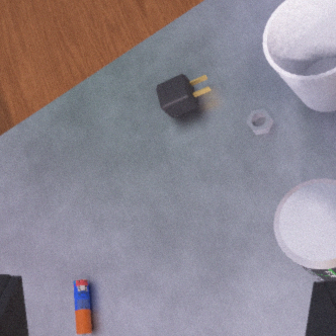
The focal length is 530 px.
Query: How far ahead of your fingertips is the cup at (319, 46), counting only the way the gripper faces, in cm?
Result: 35.3 centimetres
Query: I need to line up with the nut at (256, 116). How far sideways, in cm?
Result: 7.6 centimetres to the right
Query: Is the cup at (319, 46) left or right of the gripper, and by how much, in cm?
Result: 12.4 centimetres to the right
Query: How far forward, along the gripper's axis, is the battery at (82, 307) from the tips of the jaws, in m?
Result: 0.294 metres
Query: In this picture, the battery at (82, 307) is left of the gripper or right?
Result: left
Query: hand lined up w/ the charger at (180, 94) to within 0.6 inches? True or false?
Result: false
